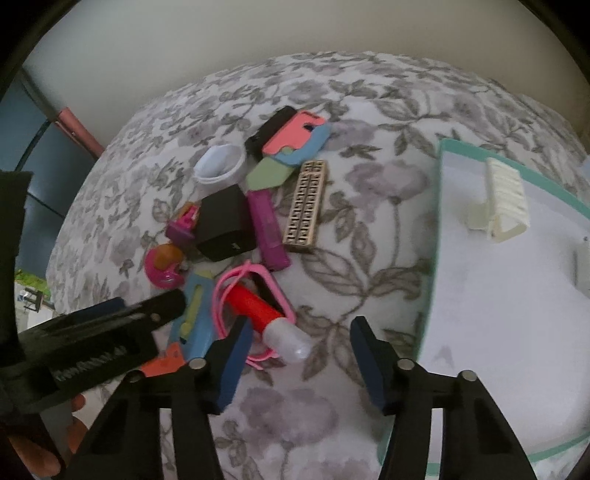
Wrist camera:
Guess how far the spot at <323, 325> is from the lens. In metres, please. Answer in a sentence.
The spot at <323, 325> has a depth from the camera of 0.146 m.
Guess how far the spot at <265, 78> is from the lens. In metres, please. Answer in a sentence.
The spot at <265, 78> has a depth from the camera of 0.309 m.
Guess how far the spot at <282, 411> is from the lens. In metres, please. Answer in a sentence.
The spot at <282, 411> has a depth from the camera of 0.130 m.
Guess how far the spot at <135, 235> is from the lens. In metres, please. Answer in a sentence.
The spot at <135, 235> has a depth from the camera of 0.237 m.
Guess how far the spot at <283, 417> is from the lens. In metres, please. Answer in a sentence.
The spot at <283, 417> has a depth from the camera of 0.128 m.
